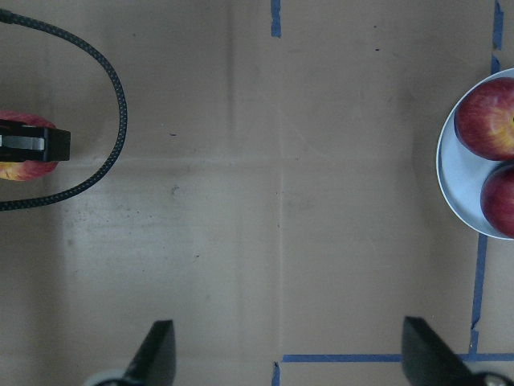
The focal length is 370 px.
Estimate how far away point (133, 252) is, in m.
0.435
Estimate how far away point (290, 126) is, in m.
0.410
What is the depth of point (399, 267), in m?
0.433
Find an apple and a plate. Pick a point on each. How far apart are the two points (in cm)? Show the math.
Apple: pixel (484, 114), depth ≈ 34.1 cm
Plate: pixel (463, 172), depth ≈ 40.6 cm
Difference in the image plane ≈ 5.2 cm
Depth difference = 40.6 - 34.1 = 6.5 cm
Straight-line distance = sqrt(difference in the image plane^2 + depth difference^2) = sqrt(5.2^2 + 6.5^2) = 8.3 cm
